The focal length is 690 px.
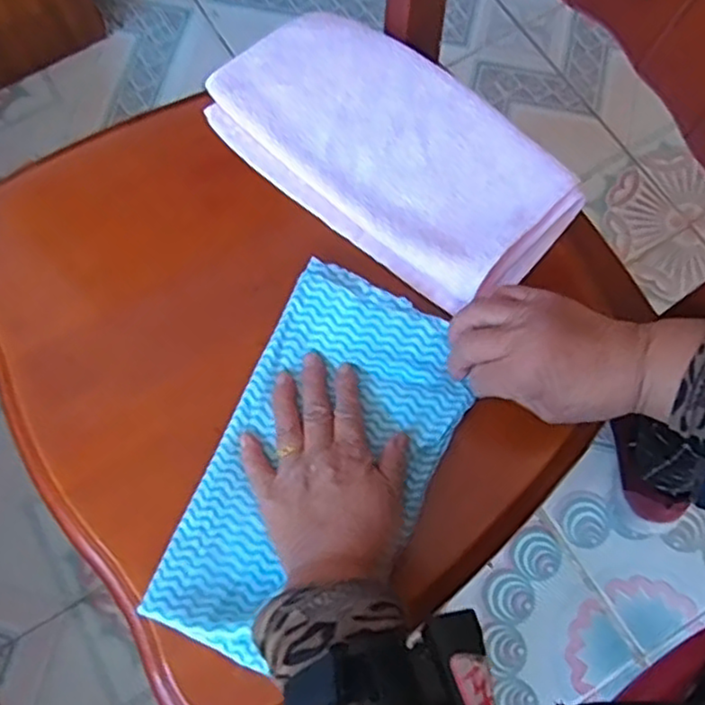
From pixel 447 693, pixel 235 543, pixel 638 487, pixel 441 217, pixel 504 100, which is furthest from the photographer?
pixel 504 100

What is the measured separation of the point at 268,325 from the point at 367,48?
0.236 m

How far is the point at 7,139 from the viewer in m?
1.003

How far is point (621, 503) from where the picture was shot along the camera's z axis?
0.835 m

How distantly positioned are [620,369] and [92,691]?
72.5 centimetres

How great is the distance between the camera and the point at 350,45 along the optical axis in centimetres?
54.6

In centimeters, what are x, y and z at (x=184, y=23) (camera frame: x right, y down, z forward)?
(-25.9, -50.8, 107.3)

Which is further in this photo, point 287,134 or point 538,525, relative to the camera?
point 538,525

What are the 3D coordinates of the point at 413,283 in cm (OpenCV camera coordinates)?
(4.3, -4.9, 49.6)

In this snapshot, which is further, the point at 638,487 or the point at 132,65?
the point at 132,65

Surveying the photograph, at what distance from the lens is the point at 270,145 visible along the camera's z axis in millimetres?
522

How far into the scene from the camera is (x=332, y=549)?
378 mm

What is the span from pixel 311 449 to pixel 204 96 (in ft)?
0.965

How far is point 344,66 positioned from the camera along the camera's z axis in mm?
537

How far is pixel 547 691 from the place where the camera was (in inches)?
30.49

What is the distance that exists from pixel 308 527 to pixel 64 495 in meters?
0.174

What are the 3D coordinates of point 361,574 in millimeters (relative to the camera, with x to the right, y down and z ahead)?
(5, 116, 363)

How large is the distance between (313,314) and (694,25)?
0.277 metres

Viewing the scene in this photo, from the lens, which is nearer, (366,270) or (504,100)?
(366,270)

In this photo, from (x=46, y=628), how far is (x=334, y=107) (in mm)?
688

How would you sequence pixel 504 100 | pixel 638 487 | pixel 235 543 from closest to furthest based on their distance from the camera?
pixel 235 543
pixel 638 487
pixel 504 100

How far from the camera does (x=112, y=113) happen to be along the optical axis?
1024 millimetres

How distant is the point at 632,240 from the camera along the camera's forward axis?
94.5 cm
